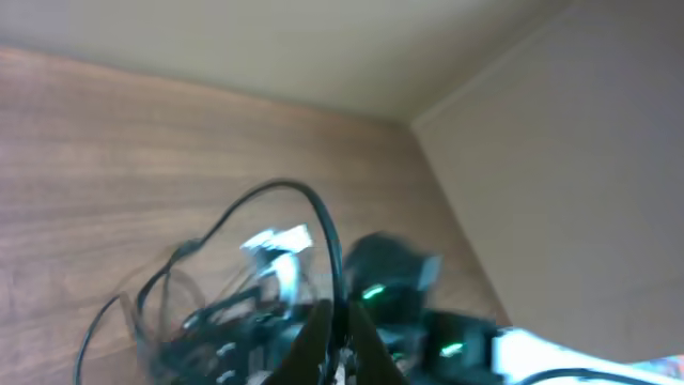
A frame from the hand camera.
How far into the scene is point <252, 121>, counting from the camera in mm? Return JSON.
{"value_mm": 639}

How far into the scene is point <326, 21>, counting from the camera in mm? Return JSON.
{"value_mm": 587}

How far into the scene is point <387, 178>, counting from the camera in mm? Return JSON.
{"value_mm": 855}

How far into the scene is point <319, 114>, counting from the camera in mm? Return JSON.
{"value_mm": 789}

